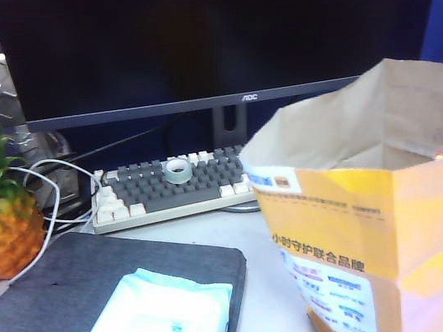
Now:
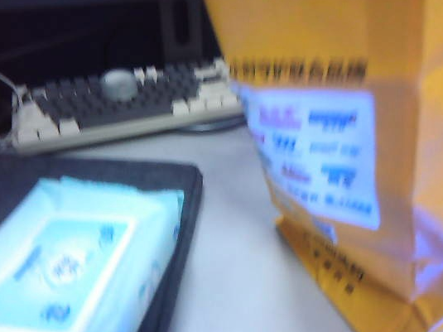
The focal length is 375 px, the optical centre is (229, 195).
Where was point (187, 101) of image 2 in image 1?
[233, 185]
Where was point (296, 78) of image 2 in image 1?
[318, 256]
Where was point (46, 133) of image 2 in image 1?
[119, 214]
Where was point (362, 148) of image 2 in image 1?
[366, 303]
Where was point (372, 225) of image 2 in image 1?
out of view
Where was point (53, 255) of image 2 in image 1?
out of view
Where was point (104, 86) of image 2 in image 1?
[166, 173]
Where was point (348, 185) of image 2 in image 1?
[359, 320]
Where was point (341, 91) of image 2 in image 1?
[349, 272]
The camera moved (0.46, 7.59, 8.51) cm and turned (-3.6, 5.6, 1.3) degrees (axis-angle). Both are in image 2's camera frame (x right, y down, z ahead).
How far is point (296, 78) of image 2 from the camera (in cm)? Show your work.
In image 1: (318, 256)
Lens distortion: small
With the camera's turn undone = (318, 256) rotated by (3.6, -5.6, -1.3) degrees = (281, 230)
Shift in y = 230 - 78 = 152 px
Pixels from centre = 230 - 195 = 35 px
Depth = (focal length * move down - pixels from centre * move ahead) / shift = (375 * 7.59 - 35 * 8.51) / 152 = (2846.25 - 297.85) / 152 = 2548.4 / 152 = 16.8 cm
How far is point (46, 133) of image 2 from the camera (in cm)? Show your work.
In image 1: (119, 214)
Lens distortion: small
With the camera's turn undone = (119, 214) rotated by (3.6, -5.6, -1.3) degrees = (78, 194)
Shift in y = 194 - 133 = 61 px
Pixels from centre = 194 - 195 = -1 px
Depth = (focal length * move down - pixels from centre * move ahead) / shift = (375 * 7.59 - (-1) * 8.51) / 61 = (2846.25 - (-8.51)) / 61 = 2854.76 / 61 = 46.8 cm
